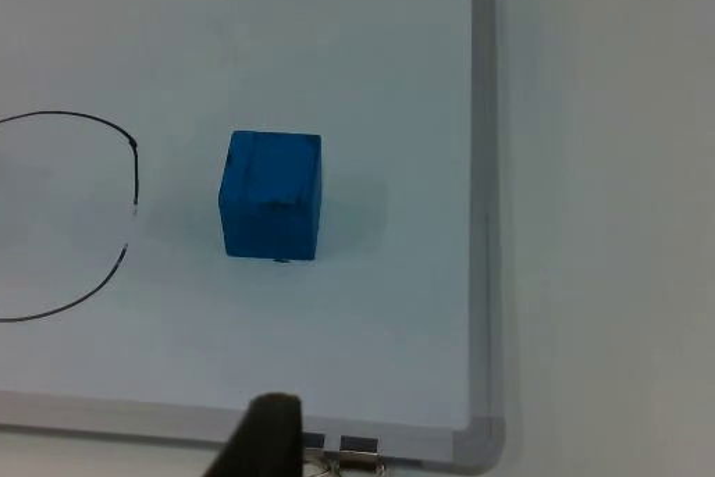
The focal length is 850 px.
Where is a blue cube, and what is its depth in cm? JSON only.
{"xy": [270, 193], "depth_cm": 42.4}
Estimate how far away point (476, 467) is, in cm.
38.8
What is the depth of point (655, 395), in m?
0.410
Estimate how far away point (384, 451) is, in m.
0.389
